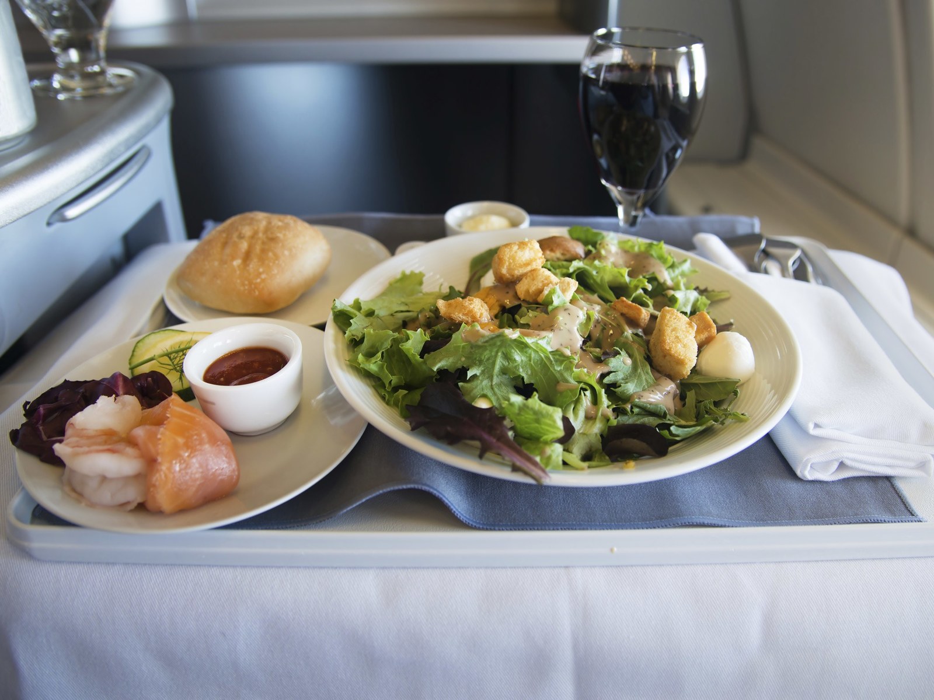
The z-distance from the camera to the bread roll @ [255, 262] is 55.0cm.
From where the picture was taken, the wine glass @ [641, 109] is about 50.7cm away.
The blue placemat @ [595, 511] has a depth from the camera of 39.7cm.
